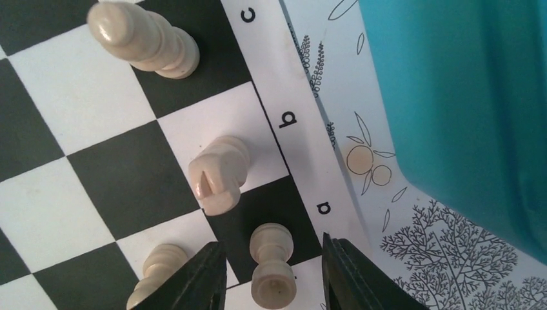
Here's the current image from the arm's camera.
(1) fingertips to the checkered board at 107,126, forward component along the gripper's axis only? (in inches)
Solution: 0.8 in
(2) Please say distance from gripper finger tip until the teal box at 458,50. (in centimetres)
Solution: 7.7 cm
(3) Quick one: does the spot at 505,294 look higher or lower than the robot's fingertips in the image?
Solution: Lower
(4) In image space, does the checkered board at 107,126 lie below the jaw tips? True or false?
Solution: False
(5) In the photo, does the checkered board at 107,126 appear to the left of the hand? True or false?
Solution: True
